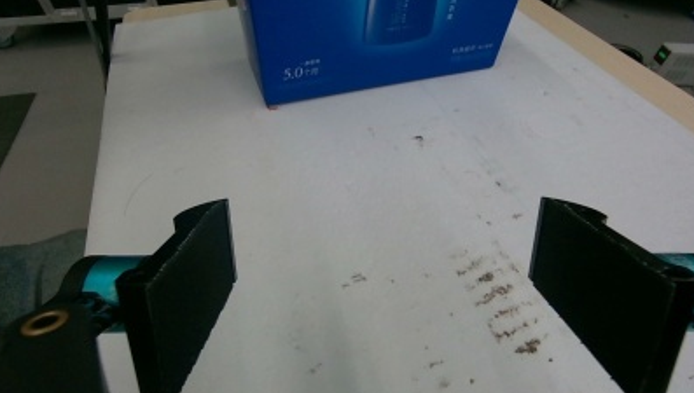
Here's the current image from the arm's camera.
### Is pixel x=215, y=9 at less than 27 cm from the camera?
no

### Tell me the distance from the viewpoint to pixel x=102, y=96. I need it in cm. Answer in a sentence.
Pixel x=102, y=96 is at a depth of 148.7 cm.

### What's the camera's distance to pixel x=572, y=254 (cm)? Answer in a sentence.
Relative to the camera, pixel x=572, y=254 sits at a depth of 8.8 cm.

### Distance between pixel x=215, y=9 and pixel x=102, y=96 please
I need it in cm. Answer in a sentence.
Taking depth into account, pixel x=215, y=9 and pixel x=102, y=96 are 127.9 cm apart.

### Check if pixel x=465, y=13 is closer to camera than pixel x=240, y=187.
no

### Looking at this photo, what's the depth of pixel x=322, y=175 (cm)? Answer in a sentence.
The z-distance from the camera to pixel x=322, y=175 is 29.8 cm.

### How far does the camera sit from pixel x=652, y=184 (cm)? Answer in a sentence.
Pixel x=652, y=184 lies at roughly 30.4 cm from the camera.

